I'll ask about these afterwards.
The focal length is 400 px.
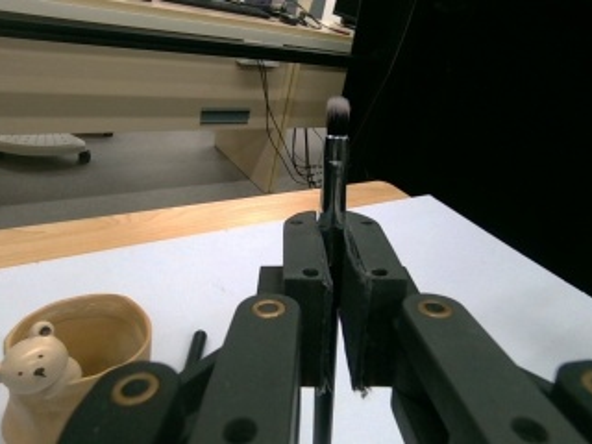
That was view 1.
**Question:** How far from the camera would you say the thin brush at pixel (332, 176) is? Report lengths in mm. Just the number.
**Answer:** 101

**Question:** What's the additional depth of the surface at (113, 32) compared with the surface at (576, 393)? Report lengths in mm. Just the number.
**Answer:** 919

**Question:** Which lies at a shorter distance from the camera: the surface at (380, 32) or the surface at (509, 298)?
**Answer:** surface at (509, 298)

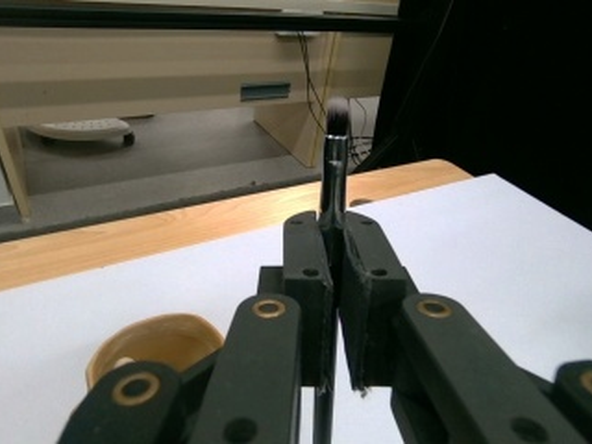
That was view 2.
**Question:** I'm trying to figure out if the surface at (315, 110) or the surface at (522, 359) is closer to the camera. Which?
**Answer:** surface at (522, 359)

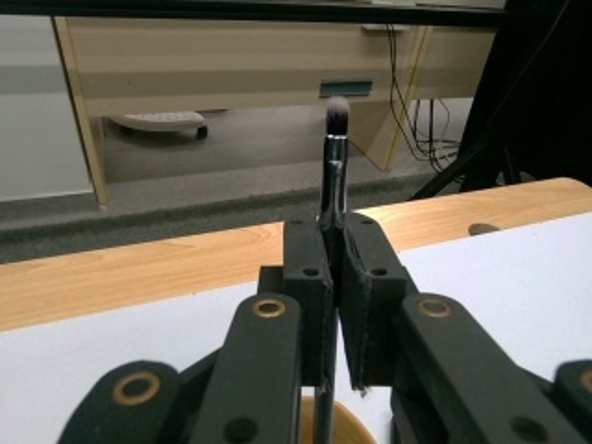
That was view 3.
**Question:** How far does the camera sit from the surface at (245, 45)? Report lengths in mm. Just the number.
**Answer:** 1255

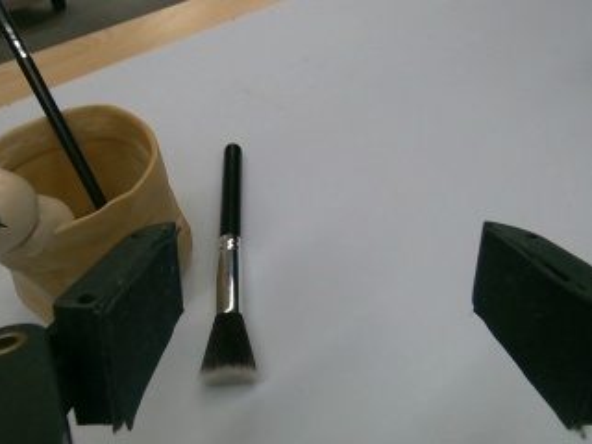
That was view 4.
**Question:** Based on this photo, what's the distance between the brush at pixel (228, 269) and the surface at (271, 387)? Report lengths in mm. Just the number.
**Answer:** 62

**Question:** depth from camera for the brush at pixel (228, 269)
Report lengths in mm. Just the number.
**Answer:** 208

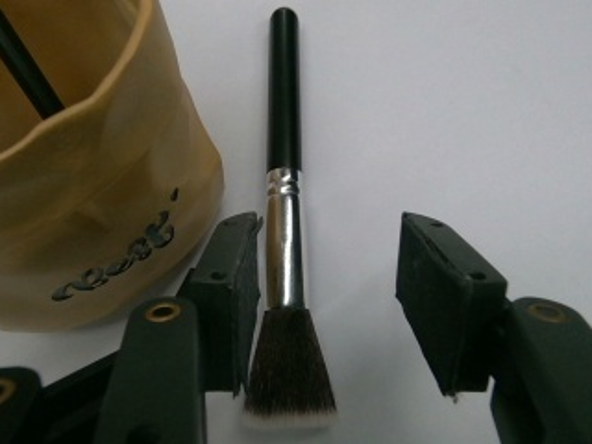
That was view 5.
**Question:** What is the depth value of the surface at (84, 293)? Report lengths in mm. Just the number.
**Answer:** 99

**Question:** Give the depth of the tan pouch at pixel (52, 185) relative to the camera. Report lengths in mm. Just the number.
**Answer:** 68

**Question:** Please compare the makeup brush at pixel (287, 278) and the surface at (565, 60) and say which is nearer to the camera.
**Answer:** makeup brush at pixel (287, 278)

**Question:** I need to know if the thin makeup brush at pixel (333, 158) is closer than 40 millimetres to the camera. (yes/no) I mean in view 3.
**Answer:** No

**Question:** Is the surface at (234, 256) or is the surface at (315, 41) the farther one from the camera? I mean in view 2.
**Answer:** surface at (315, 41)

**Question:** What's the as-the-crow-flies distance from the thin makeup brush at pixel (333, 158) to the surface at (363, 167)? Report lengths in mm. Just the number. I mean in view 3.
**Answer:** 1746

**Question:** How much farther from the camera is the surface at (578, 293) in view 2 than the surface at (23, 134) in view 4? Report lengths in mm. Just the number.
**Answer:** 274

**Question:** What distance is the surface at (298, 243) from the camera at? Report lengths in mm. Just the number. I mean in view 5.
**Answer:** 127

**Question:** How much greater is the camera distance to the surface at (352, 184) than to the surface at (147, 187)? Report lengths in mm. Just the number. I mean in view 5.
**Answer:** 55

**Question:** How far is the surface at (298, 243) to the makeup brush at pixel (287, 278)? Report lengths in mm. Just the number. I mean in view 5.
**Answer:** 12

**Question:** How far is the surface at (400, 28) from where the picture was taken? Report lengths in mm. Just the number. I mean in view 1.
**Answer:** 1404

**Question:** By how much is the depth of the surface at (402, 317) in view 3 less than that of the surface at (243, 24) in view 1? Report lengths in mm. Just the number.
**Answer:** 1211

